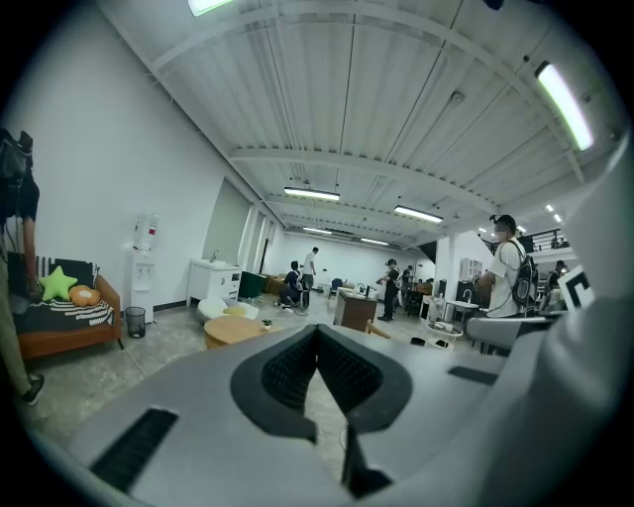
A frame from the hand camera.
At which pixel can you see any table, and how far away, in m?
(231,330), 1.0 m
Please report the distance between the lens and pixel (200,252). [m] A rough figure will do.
2.2 m
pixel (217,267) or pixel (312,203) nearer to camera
Pixel (217,267)
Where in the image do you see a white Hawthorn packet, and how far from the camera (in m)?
I can't spot any white Hawthorn packet.
